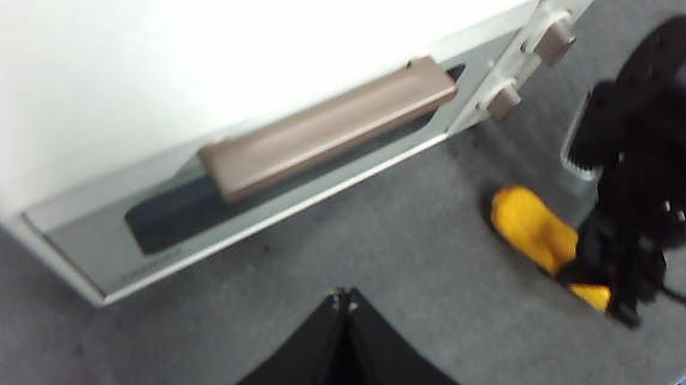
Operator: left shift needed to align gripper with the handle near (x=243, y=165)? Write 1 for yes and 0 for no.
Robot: 1
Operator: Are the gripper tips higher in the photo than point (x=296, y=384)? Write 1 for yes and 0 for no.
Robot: 1
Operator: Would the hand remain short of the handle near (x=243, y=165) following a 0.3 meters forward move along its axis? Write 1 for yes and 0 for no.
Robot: 0
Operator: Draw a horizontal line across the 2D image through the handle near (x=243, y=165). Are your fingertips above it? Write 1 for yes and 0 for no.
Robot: 0
